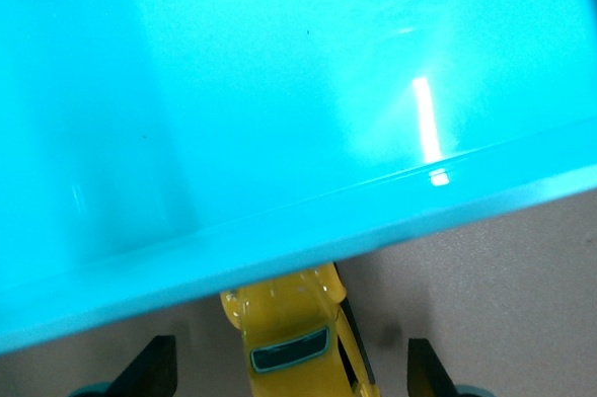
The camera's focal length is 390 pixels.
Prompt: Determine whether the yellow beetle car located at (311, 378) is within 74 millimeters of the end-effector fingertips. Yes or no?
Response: yes

